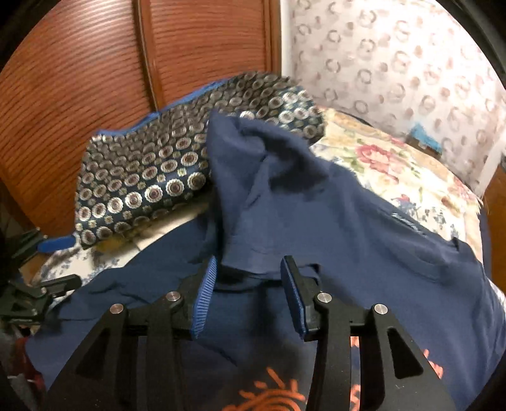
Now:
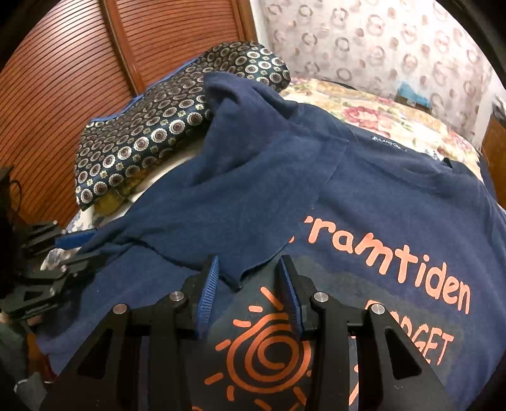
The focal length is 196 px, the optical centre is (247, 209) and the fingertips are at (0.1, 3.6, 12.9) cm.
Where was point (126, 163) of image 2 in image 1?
[135, 212]
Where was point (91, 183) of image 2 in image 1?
[94, 225]
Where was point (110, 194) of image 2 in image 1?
[114, 237]
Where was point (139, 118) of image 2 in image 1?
[152, 152]
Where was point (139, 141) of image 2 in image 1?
[152, 190]
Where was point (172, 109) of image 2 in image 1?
[192, 155]
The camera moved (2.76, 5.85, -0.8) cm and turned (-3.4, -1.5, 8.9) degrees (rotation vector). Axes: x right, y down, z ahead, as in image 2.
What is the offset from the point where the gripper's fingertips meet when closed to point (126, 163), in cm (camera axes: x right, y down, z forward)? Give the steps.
Match in image 1: (135, 212)
Lens distortion: too large to triangulate
Depth ≈ 17.7 cm
Right of the camera ≈ -13.0 cm
Down from the camera ≈ -4.9 cm
Offset = (right, down, depth) - fingertips = (-13.0, -4.9, 17.7) - (0.1, 3.6, 12.9) = (-13.1, -8.5, 4.8) cm
Would the fingertips close on that exact spot? no
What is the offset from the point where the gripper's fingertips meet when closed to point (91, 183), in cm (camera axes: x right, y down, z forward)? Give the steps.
Match in image 1: (94, 225)
Lens distortion: too large to triangulate
Depth ≈ 16.4 cm
Right of the camera ≈ -17.3 cm
Down from the camera ≈ -2.9 cm
Offset = (right, down, depth) - fingertips = (-17.3, -2.9, 16.4) - (0.1, 3.6, 12.9) = (-17.4, -6.5, 3.5) cm
Would the fingertips close on that exact spot? no
